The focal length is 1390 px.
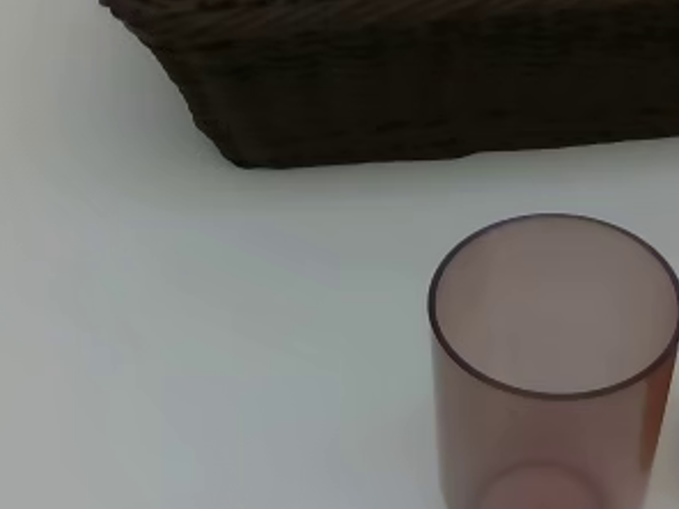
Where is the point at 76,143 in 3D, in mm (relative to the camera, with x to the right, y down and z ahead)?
(-110, -46, 588)

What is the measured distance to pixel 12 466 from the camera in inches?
18.80

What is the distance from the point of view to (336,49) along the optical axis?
500mm

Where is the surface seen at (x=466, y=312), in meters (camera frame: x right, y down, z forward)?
(0.037, 0.017, 0.408)

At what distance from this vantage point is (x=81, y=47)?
2.069 ft

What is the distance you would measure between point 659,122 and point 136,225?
0.213 metres

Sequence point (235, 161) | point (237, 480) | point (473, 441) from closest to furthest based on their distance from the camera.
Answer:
point (473, 441), point (237, 480), point (235, 161)

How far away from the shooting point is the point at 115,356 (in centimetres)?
50.9

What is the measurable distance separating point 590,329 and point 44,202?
0.244m

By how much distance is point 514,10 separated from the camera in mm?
481

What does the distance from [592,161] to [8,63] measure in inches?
10.22

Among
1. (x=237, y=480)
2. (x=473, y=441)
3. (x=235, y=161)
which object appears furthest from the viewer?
(x=235, y=161)

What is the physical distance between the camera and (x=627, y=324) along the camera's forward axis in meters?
0.410

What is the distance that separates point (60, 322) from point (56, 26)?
17.8cm

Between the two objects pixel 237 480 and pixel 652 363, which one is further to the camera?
pixel 237 480

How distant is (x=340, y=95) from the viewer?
1.728 ft

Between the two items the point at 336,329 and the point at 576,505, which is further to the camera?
the point at 336,329

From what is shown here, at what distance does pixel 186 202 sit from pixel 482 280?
0.611 ft

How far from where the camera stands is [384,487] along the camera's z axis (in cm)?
46.8

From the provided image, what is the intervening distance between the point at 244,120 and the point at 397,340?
4.18 inches

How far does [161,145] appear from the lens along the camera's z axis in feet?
1.918

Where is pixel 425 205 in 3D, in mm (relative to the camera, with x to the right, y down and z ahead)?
(34, -20, 556)
